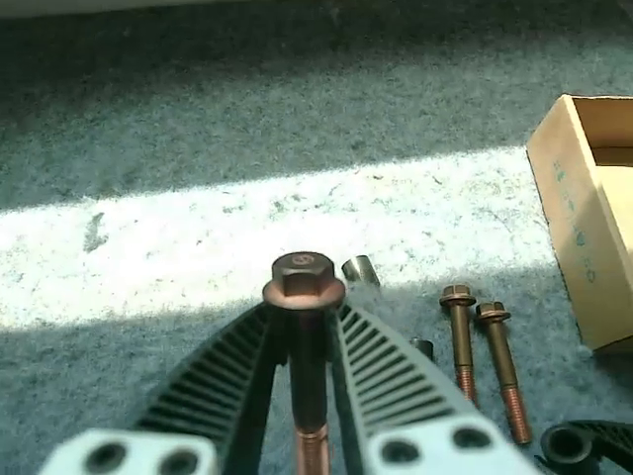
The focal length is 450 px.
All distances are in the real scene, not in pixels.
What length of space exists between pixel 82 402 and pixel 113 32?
0.965 ft

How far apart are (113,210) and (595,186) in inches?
11.47

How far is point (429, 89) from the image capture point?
352mm

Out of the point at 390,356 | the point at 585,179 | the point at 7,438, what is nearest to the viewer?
the point at 390,356

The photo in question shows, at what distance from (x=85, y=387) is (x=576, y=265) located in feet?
0.938

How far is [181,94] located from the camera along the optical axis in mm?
342

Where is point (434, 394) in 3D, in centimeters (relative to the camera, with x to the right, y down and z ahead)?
(2.2, 2.9, 8.4)

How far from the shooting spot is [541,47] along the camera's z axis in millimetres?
380

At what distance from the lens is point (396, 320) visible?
26.4cm

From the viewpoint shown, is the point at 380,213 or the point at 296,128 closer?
the point at 380,213

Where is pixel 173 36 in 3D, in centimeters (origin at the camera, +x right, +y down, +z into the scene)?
(-11.8, -16.7, 37.2)

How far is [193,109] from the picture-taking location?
1.101 ft

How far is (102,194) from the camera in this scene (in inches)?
11.74

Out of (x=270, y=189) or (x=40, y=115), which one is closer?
(x=270, y=189)

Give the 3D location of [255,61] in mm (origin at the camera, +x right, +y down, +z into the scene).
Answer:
(-49, -142, 361)

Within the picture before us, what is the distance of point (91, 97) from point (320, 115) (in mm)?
173

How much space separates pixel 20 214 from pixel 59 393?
12.3 cm

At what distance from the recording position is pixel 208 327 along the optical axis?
0.848ft

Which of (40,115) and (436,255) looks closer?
(436,255)

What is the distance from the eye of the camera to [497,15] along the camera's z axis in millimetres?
397

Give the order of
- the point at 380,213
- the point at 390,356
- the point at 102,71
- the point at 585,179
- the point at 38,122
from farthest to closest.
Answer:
the point at 102,71, the point at 38,122, the point at 380,213, the point at 585,179, the point at 390,356

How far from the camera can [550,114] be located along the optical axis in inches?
11.55

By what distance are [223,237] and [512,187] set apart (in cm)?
20.1
